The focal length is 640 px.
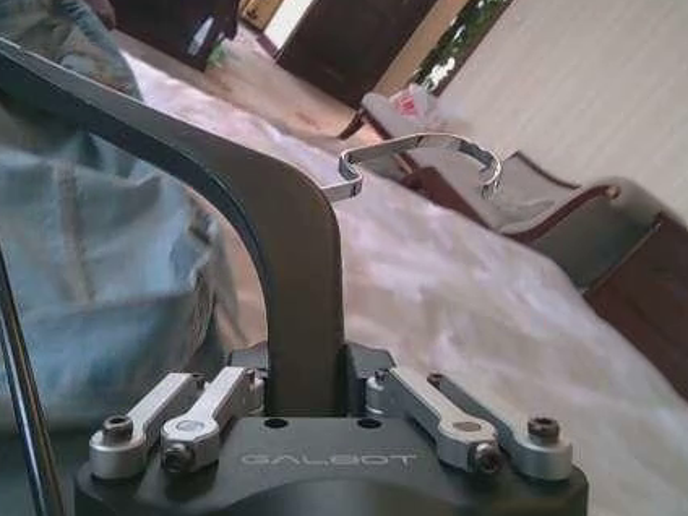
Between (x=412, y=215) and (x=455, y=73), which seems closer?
(x=412, y=215)

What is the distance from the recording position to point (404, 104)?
13.450ft

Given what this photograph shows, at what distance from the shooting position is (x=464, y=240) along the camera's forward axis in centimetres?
131.0

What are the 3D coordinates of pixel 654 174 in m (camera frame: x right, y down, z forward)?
(1.636, -0.448, 3.509)

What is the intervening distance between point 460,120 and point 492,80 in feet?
1.133

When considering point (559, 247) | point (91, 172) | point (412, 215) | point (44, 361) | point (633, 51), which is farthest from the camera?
point (633, 51)

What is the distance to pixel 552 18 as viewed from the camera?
4.191 metres

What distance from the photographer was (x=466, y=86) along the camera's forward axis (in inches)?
179.95

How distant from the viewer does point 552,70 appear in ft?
13.444

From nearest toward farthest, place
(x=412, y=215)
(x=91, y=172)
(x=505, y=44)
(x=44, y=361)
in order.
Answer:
(x=44, y=361)
(x=91, y=172)
(x=412, y=215)
(x=505, y=44)

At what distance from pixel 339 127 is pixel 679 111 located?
2097 mm

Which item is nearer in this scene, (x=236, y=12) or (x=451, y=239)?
(x=451, y=239)

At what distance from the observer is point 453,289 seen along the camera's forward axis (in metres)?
0.957

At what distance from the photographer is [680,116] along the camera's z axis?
3484 millimetres

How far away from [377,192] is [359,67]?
171.64 inches

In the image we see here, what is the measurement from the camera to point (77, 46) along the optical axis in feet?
1.983

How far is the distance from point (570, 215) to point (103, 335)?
115.16 inches

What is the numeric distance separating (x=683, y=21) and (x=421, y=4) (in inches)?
83.02

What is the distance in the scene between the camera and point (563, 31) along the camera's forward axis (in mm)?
4107

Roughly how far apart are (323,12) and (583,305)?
404.6 cm

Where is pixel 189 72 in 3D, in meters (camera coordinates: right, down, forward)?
(-0.848, -1.023, 3.372)

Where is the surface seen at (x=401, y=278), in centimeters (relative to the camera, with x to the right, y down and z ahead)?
(7.7, 2.6, 88.3)

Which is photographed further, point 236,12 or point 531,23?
point 531,23
